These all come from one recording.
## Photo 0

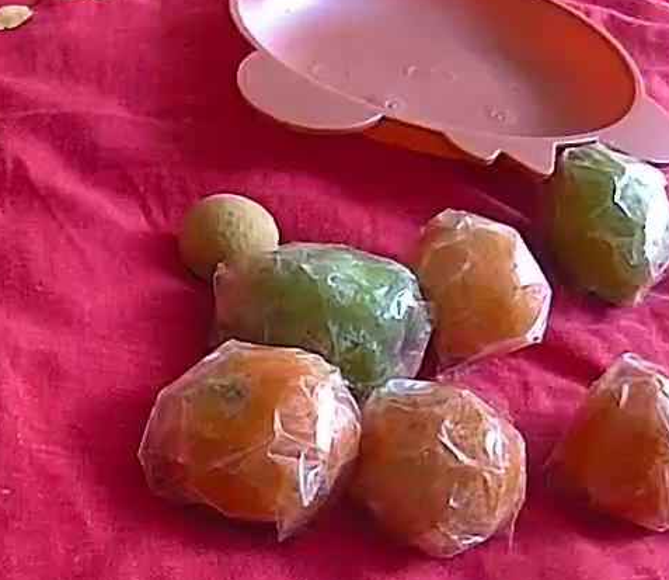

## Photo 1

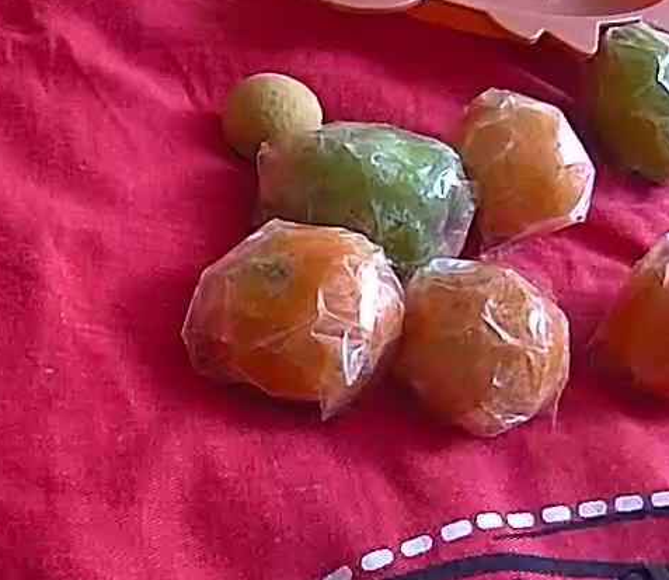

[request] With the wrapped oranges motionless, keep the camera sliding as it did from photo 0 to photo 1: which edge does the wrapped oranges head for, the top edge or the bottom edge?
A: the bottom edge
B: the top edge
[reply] B
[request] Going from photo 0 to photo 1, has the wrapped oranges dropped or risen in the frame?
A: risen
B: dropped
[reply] A
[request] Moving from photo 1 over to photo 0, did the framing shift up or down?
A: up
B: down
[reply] A
